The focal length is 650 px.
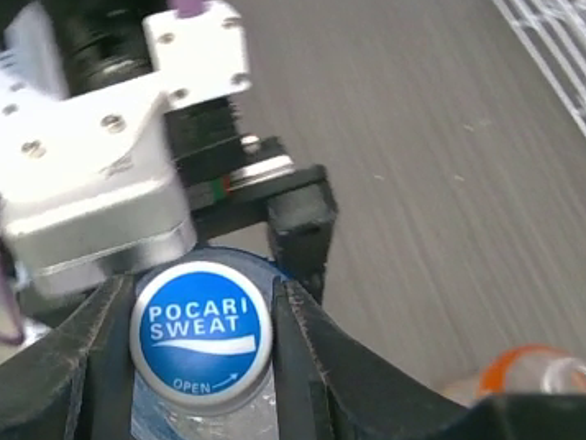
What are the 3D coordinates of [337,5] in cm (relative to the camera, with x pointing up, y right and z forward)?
(22.7, 4.5, 68.7)

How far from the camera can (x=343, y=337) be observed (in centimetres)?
10.5

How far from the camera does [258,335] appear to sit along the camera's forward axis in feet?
0.422

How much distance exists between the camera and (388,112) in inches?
25.10

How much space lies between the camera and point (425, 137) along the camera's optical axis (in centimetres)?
62.7

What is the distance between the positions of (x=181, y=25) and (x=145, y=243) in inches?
1.95

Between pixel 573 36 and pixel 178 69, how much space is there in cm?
61.4

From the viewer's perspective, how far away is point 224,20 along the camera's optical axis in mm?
140

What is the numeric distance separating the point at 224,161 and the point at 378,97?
20.19 inches

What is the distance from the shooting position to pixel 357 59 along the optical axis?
66.1 cm

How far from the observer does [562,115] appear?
0.638 m

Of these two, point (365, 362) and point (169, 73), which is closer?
point (365, 362)

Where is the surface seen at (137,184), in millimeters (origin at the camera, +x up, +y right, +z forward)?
(8, -35, 141)

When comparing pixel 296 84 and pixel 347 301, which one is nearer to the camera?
pixel 347 301

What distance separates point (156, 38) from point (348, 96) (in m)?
0.520

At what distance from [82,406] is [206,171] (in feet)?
0.260

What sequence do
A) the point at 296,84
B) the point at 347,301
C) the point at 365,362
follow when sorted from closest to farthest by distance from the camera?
the point at 365,362 → the point at 347,301 → the point at 296,84

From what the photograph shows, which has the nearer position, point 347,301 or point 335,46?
point 347,301

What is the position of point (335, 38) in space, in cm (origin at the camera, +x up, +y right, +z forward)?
(18.7, 4.3, 67.1)

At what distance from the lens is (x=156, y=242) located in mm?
147

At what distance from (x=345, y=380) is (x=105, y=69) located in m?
0.163

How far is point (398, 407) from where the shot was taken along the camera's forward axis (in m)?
0.076

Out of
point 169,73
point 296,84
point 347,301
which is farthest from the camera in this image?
point 296,84
